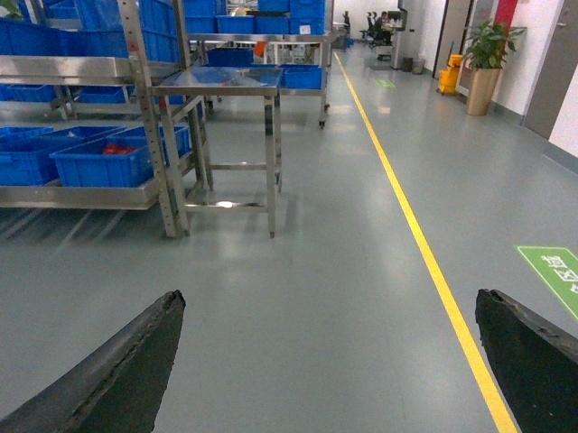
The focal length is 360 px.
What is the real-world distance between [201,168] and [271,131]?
0.897 meters

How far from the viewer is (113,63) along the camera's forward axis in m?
1.374

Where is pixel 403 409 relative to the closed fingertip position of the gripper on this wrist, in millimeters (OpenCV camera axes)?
(325, 548, 1020)

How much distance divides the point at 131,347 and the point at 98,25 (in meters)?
2.150

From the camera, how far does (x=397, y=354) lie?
1.298m

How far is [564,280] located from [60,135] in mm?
2823

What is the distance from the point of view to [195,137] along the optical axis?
7.434 ft

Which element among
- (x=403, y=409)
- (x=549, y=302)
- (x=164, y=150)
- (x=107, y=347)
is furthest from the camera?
(x=164, y=150)

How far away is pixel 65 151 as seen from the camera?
66.12 inches

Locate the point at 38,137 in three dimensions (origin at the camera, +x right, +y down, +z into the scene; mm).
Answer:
(-1419, -486, 1997)

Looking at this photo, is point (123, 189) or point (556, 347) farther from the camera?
point (123, 189)

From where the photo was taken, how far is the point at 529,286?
5.360 ft

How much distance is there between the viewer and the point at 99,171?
1.617 m

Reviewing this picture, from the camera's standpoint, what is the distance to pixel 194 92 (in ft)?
5.124

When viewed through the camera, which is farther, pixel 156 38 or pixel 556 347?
pixel 156 38

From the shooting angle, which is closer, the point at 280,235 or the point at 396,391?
the point at 396,391

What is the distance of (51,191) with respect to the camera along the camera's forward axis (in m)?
1.646

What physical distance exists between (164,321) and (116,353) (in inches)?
0.54

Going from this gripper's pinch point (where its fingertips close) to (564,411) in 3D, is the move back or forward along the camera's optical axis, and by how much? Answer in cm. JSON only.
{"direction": "back", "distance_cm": 2.7}

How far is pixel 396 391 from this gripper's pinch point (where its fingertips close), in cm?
123.3

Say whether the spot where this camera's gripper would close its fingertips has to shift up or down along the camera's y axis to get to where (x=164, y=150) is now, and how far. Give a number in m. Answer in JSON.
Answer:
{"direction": "up", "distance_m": 0.399}

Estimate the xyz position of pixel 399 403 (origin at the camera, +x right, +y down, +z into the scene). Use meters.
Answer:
(0.327, 0.562, 1.137)

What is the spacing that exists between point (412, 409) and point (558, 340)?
3.979 feet

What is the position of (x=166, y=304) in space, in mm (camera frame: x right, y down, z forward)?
(-32, 20, 90)

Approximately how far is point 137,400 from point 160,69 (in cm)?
191.8

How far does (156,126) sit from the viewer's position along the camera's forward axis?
1.637 meters

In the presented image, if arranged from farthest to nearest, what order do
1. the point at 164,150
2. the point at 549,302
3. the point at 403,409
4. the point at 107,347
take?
1. the point at 164,150
2. the point at 549,302
3. the point at 403,409
4. the point at 107,347
